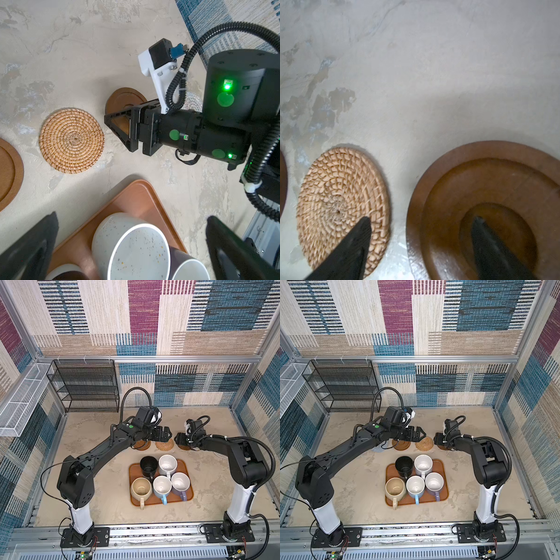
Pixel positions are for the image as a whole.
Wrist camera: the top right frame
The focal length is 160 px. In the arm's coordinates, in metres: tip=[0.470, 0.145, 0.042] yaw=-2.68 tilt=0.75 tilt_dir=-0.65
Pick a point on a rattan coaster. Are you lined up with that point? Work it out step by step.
Rattan coaster: pixel (335, 189)
Where the gripper would land if lowered vertically: (426, 222)
Offset right in the image ≈ -0.088 m
Offset up in the image ≈ 0.016 m
Image right, in the arm's axes = (cos(yaw), sin(yaw)) = (cos(-2.68), sin(-2.68)) = (-0.895, -0.445)
Image up, in the arm's axes = (-sin(yaw), cos(yaw)) = (0.445, -0.895)
Move = offset right × image right + offset up × image up = -0.088 × (-0.895, -0.445) + 0.016 × (0.445, -0.895) = (0.086, 0.025) m
Goal = tip + move = (0.470, 0.145) + (0.086, 0.025) = (0.556, 0.170) m
Length of the move = √(0.086² + 0.025²) = 0.090 m
Lined up (within 0.02 m)? 0.090 ≥ 0.02, so no
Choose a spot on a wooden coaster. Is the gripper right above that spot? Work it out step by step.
Wooden coaster: pixel (539, 174)
Where the gripper would land if lowered vertically: (426, 222)
Offset right in the image ≈ 0.067 m
Offset up in the image ≈ 0.028 m
Image right, in the arm's axes = (cos(yaw), sin(yaw)) = (cos(-2.68), sin(-2.68)) = (-0.895, -0.445)
Image up, in the arm's axes = (-sin(yaw), cos(yaw)) = (0.445, -0.895)
Move = offset right × image right + offset up × image up = 0.067 × (-0.895, -0.445) + 0.028 × (0.445, -0.895) = (-0.048, -0.055) m
Goal = tip + move = (0.470, 0.145) + (-0.048, -0.055) = (0.422, 0.090) m
Length of the move = √((-0.048)² + (-0.055)²) = 0.073 m
Lined up (within 0.02 m)? 0.073 ≥ 0.02, so no
